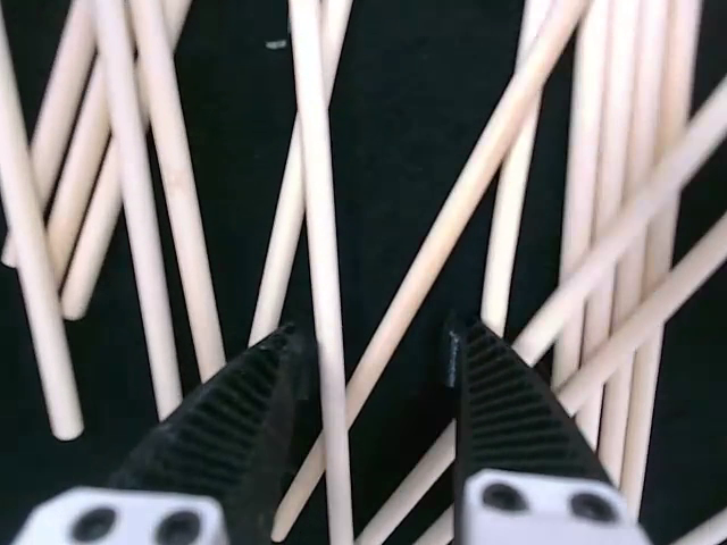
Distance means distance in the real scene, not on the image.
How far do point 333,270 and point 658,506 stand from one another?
10.9cm

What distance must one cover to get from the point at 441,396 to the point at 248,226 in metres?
0.062

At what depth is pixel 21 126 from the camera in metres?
0.105

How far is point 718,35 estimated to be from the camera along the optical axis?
0.103 m

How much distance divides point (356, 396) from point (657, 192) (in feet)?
0.265

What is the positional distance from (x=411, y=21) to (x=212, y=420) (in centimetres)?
8.5

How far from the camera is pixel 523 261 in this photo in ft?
0.382

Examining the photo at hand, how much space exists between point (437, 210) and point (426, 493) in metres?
0.075

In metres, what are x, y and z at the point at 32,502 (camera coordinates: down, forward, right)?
(0.064, 0.138, -0.087)

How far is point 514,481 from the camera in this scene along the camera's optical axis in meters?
0.078

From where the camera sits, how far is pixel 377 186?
111 mm

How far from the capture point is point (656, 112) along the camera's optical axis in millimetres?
106

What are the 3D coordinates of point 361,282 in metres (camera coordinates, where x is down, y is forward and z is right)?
(0.004, 0.118, 0.001)

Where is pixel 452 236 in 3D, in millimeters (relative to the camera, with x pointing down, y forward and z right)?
(-6, 112, 21)

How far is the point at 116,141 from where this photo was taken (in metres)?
0.105

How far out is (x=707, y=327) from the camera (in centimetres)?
12.2

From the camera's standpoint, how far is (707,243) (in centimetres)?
11.5

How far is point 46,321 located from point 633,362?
0.133m
